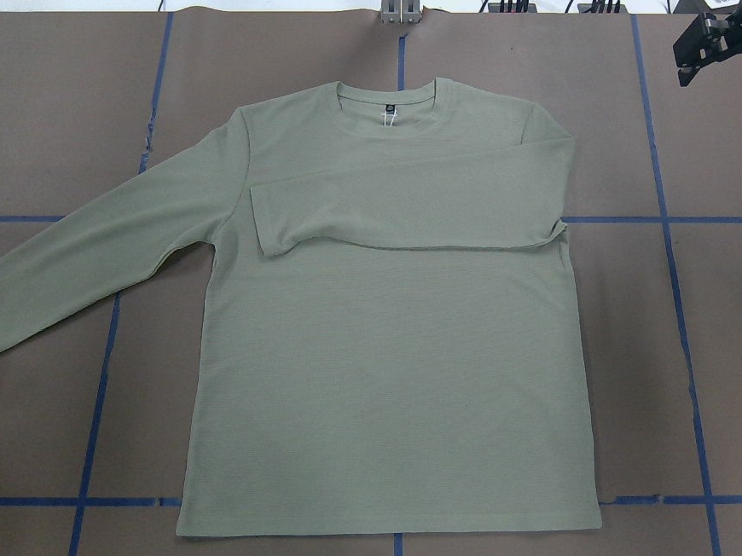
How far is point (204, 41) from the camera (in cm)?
100.7
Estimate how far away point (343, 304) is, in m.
0.85
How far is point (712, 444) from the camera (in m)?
0.79
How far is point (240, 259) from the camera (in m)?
0.86
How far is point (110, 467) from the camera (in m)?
0.76
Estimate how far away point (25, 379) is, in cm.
80.1
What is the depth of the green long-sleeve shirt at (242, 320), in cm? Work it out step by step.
Actual span ~ 63.3 cm
Edge pixels: (237, 106), (246, 534)
Apparent span = sqrt((246 - 237)**2 + (534 - 106)**2) = 428 px
Focal length ~ 600 px
Distance = focal length * actual span / apparent span = 600 * 63.3 / 428 = 88.7 cm
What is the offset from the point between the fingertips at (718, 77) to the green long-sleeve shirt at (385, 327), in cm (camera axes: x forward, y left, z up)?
11.2, 40.9, -30.9
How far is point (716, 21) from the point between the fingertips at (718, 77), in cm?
11.3
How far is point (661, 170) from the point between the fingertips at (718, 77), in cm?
22.3
